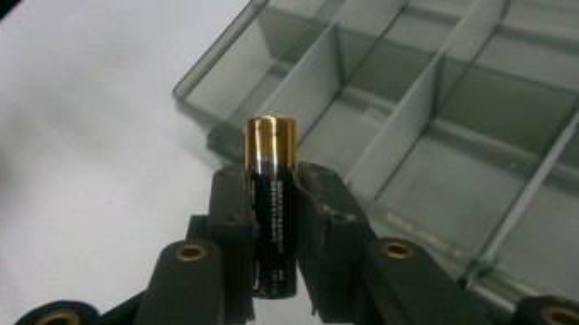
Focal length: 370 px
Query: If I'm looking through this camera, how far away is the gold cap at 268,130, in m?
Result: 0.095 meters or so.
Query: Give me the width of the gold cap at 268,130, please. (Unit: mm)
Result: 12 millimeters wide.
